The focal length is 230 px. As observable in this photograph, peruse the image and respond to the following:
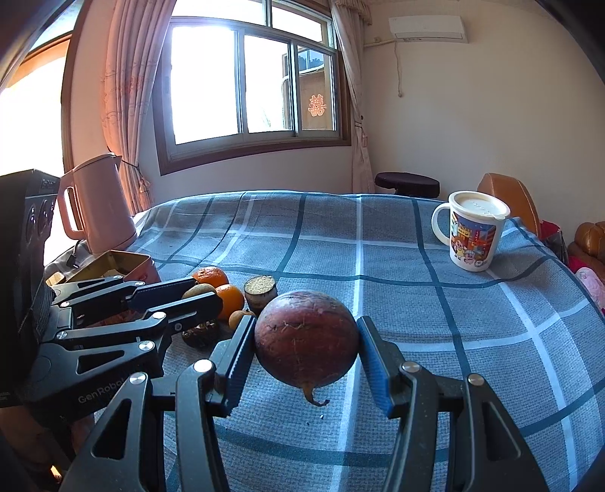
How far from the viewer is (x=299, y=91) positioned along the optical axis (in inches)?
60.65

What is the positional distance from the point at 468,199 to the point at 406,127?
2.240m

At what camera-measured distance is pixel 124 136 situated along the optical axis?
725mm

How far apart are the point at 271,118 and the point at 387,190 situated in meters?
1.348

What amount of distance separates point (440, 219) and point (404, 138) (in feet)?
7.283

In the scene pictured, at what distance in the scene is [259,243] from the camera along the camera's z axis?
37.7 cm

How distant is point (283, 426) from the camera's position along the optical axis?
131mm

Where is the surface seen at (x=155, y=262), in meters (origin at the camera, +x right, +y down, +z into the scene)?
(-0.266, 0.002, 0.352)

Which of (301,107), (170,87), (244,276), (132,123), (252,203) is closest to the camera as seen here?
(244,276)

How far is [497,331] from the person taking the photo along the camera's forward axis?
0.177 m

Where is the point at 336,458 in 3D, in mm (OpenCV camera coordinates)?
(20, 126, 107)

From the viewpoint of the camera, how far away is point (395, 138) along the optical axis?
2071mm

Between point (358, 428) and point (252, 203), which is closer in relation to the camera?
point (358, 428)

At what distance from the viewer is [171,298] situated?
14.8 cm

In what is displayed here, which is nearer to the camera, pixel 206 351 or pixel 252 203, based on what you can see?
pixel 206 351

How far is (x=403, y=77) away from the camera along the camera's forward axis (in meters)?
1.670

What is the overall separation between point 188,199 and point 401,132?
2.310 meters

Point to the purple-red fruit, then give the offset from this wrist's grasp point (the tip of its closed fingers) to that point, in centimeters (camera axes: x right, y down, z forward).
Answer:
(306,340), offset (0.0, -0.4, -3.9)
